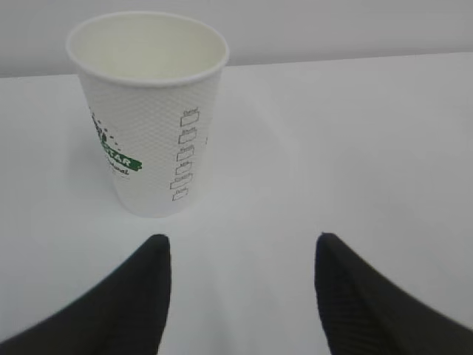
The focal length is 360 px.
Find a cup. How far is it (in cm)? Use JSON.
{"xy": [148, 111], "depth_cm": 18.0}
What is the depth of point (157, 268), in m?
0.099
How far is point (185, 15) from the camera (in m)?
0.401
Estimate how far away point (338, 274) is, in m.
0.095
